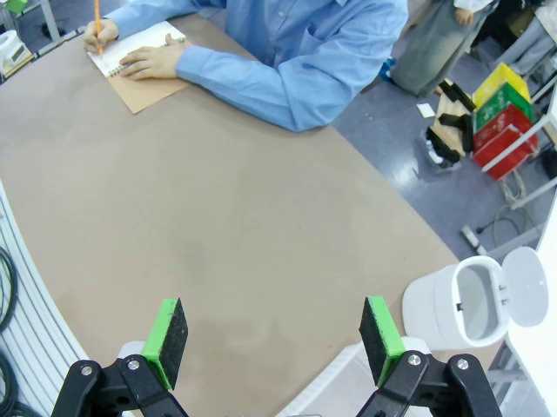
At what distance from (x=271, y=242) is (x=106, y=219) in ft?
0.890

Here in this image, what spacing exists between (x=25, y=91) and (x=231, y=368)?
28.76 inches

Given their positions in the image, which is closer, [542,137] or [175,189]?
[175,189]

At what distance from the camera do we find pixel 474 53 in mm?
2580

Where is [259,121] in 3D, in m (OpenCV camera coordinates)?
(-0.036, -0.181, 0.582)

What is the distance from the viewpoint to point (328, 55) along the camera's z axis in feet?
1.672

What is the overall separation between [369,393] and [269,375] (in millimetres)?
170

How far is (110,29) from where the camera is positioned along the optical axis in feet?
1.821

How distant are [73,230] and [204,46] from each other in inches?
19.19

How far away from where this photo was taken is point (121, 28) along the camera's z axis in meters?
0.580

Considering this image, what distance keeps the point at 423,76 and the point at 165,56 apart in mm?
1850

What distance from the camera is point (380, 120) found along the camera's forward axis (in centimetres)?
185.9

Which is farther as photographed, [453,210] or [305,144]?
[453,210]

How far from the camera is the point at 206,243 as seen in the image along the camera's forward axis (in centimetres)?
47.7

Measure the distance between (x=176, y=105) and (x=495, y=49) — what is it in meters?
4.078

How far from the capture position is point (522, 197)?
6.101ft

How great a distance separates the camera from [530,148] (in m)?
1.540

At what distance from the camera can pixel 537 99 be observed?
2116 millimetres

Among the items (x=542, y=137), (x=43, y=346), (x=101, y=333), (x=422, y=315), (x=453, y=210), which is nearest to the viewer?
(x=101, y=333)

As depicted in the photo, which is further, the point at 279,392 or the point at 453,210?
the point at 453,210

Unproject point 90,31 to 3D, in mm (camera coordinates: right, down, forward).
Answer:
(-414, -407, 523)

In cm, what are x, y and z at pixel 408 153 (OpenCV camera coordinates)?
(79.9, -38.6, 180.5)

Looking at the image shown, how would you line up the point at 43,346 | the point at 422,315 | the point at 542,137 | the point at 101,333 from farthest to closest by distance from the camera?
the point at 542,137 → the point at 43,346 → the point at 422,315 → the point at 101,333
